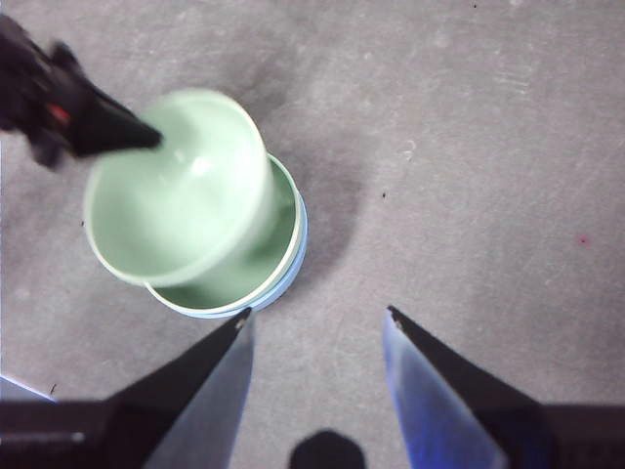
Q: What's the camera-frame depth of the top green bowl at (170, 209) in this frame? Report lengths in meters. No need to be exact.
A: 0.35 meters
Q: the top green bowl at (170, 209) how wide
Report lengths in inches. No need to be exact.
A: 5 inches
